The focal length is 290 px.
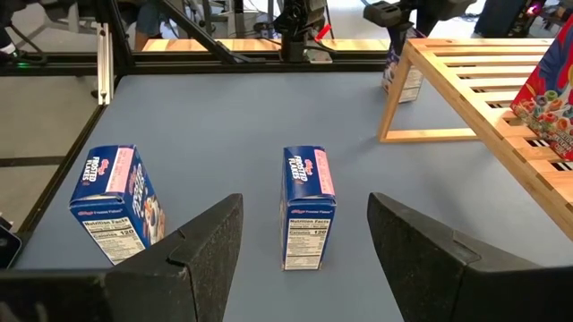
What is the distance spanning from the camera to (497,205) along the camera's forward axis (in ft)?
1.318

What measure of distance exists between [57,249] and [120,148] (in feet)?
0.535

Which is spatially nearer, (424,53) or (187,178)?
(424,53)

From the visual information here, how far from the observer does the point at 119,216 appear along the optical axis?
246 millimetres

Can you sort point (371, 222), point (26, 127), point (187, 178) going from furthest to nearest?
1. point (26, 127)
2. point (187, 178)
3. point (371, 222)

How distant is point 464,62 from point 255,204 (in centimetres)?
30.9

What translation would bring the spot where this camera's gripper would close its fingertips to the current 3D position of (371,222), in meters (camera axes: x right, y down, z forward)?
(0.020, 0.004, -0.007)

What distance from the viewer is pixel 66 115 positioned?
1.649 ft

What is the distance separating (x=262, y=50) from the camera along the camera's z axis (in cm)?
67.3

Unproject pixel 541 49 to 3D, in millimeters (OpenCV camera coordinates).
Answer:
(333, -141, 372)

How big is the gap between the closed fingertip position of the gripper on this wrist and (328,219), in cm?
15.2

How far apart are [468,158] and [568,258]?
0.176 metres

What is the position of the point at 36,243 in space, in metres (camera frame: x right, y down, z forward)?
(-0.286, 0.099, 0.332)

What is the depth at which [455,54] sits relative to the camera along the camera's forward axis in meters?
0.360

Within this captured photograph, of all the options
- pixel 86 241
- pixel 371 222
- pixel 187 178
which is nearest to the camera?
pixel 371 222

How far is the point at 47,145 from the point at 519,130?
606 mm

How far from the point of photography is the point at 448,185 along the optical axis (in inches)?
16.71

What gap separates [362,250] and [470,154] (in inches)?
10.91

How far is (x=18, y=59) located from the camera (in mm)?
589

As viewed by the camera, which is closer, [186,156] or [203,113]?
[186,156]

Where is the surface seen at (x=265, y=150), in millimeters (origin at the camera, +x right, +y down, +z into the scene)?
(-29, -13, 462)

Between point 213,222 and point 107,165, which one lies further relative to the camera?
point 107,165

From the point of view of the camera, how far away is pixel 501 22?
2778 millimetres

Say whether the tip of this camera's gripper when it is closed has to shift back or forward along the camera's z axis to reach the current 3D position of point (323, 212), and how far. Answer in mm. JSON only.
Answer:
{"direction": "forward", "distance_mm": 139}

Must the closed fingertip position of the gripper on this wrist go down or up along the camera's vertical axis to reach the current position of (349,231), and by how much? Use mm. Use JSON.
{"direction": "down", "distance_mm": 73}

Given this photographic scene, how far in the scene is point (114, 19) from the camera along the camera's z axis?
537 millimetres

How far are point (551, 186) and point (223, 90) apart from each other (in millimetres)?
513
